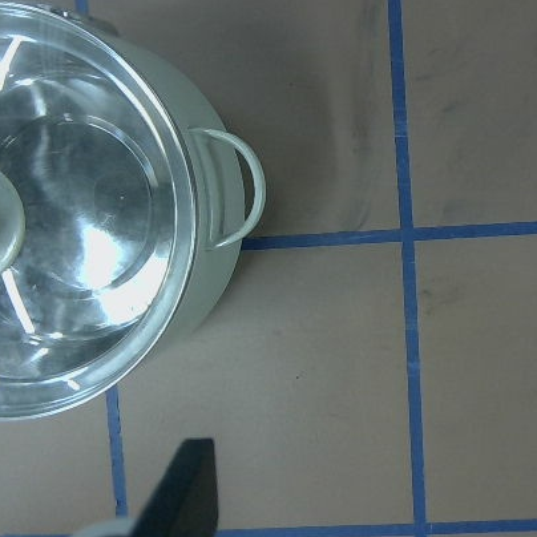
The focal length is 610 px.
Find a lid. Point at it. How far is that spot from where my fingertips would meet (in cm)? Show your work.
Where the fingertips would meet: at (399, 447), depth ≈ 16.0 cm
Lid: at (61, 210), depth ≈ 42.4 cm
Forward = object depth - fingertip depth = 42.4 - 16.0 = 26.4 cm
Right of the fingertips ≈ -21.5 cm
Down from the fingertips ≈ -6.4 cm
Distance = √(forward² + right² + down²) = √(26.4² + (-21.5)² + (-6.4)²) = 34.6 cm
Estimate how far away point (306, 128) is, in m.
0.476
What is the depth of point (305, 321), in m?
0.487
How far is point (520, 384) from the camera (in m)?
0.484
